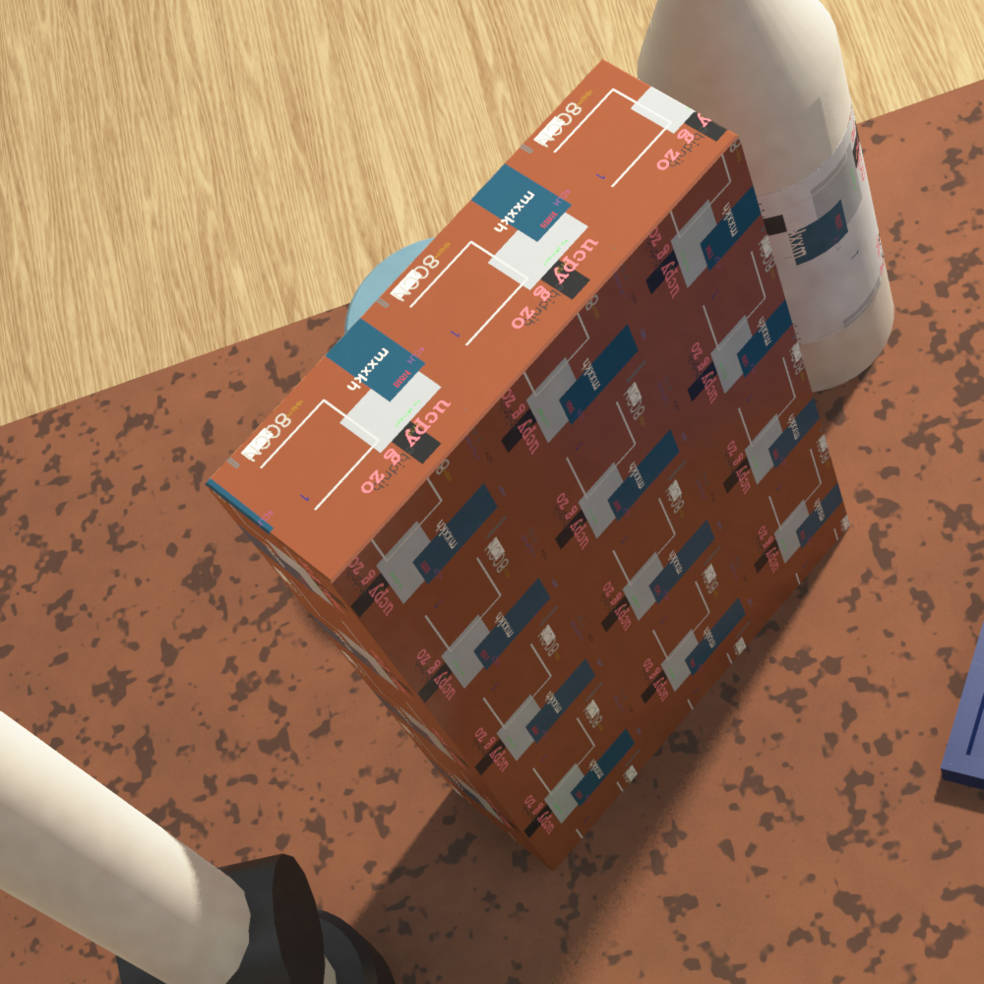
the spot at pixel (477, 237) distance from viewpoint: 71 cm.
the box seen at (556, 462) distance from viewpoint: 72 cm.
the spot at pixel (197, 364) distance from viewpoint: 107 cm.
